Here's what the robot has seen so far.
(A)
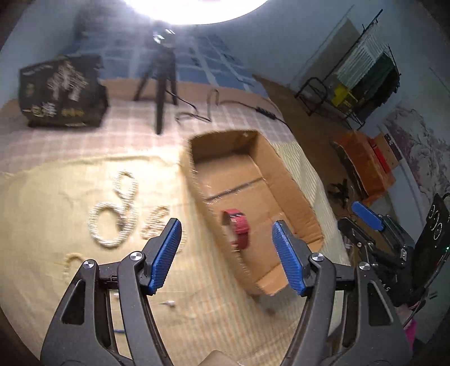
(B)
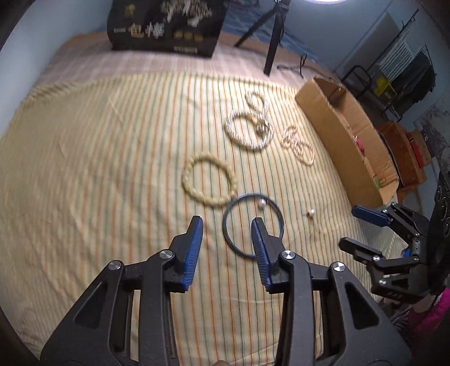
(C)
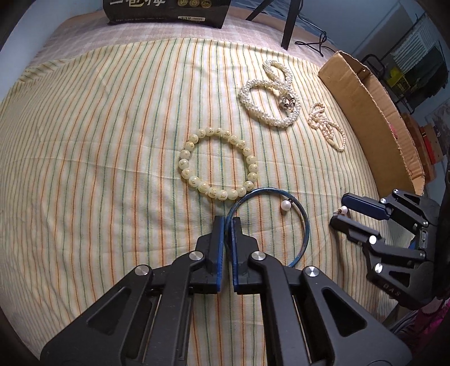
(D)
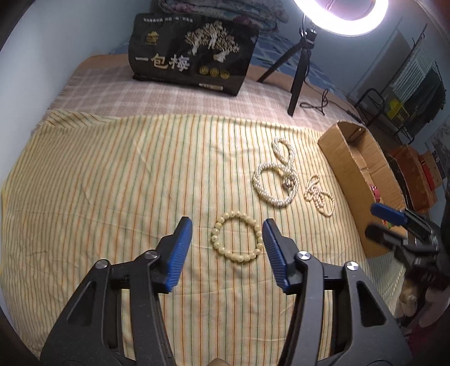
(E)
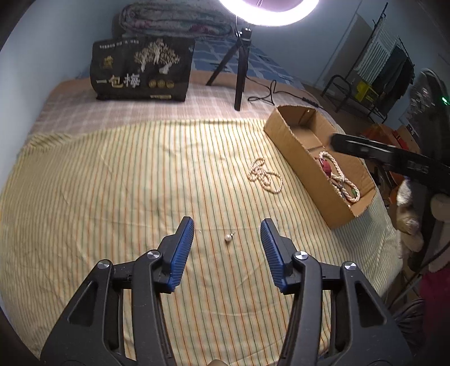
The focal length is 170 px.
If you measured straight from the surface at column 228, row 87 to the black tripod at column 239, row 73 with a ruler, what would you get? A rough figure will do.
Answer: approximately 10 cm
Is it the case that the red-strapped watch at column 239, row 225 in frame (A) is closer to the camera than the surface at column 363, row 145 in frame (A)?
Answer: yes
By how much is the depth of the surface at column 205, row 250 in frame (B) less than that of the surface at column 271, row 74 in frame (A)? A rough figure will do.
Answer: 154 cm
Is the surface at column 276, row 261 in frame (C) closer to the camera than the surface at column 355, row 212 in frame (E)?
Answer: yes
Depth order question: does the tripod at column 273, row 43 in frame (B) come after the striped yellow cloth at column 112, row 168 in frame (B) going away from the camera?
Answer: yes
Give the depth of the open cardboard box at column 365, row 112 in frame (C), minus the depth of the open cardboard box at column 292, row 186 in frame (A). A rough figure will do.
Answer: -15 cm
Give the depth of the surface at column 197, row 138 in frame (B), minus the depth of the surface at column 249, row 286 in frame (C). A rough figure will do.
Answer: 13 cm
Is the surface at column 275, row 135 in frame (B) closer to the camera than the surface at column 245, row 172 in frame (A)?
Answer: yes
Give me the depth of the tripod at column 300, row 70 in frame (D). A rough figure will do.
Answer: approximately 29 cm
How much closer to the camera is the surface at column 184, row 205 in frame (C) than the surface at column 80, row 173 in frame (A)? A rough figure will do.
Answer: 10 cm
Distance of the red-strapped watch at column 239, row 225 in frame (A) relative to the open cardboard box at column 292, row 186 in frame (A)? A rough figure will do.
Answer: approximately 15 cm
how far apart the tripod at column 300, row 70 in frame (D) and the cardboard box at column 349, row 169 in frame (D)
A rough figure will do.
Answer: approximately 22 cm
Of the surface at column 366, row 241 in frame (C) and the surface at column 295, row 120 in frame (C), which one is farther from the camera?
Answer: the surface at column 295, row 120 in frame (C)
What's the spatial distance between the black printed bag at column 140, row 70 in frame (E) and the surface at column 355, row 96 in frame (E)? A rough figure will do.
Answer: approximately 233 cm
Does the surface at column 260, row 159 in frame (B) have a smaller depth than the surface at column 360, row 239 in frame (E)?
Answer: yes
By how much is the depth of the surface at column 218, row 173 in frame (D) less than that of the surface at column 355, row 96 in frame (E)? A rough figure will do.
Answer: 130 cm
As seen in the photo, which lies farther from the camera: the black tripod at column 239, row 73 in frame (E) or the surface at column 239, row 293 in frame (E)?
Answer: the black tripod at column 239, row 73 in frame (E)
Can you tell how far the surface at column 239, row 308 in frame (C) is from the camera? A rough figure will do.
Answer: approximately 10 cm
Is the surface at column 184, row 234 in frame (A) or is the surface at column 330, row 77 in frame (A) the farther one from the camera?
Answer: the surface at column 330, row 77 in frame (A)
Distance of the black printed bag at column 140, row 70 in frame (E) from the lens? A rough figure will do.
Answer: approximately 28 cm
